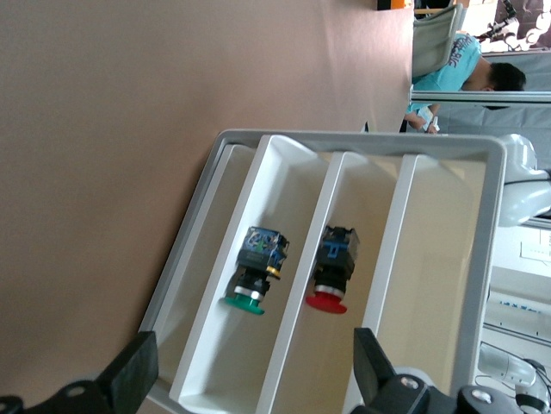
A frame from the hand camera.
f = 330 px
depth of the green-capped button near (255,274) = 12.2 inches
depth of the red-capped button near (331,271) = 12.1 inches
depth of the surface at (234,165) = 14.8 inches
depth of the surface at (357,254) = 13.2 inches
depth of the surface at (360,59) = 30.8 inches
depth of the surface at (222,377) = 12.1 inches
